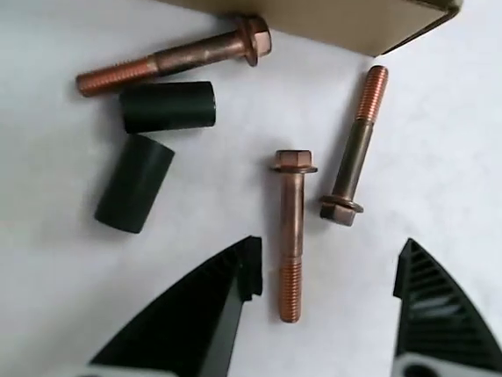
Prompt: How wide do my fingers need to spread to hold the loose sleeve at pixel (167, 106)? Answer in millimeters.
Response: Just about 18 mm.

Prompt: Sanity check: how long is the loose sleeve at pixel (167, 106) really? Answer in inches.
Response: 1.4 in.

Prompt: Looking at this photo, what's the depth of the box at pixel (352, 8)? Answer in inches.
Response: Looks like 6.1 in.

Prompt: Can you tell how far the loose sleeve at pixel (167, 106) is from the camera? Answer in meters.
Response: Depth: 0.155 m.

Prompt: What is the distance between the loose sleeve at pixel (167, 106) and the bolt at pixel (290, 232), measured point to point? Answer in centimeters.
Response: roughly 7.4 cm

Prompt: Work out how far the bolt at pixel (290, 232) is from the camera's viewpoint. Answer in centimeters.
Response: Around 17.6 cm.

